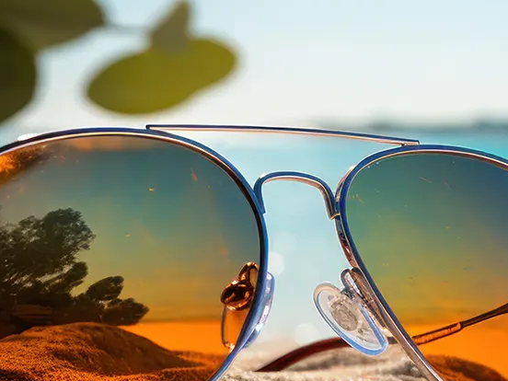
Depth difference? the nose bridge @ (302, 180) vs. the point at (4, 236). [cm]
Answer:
4.2 centimeters
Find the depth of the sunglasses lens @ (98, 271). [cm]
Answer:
21.7 centimeters
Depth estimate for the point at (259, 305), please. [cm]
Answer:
22.8 centimeters
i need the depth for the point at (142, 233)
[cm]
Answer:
22.6 centimeters
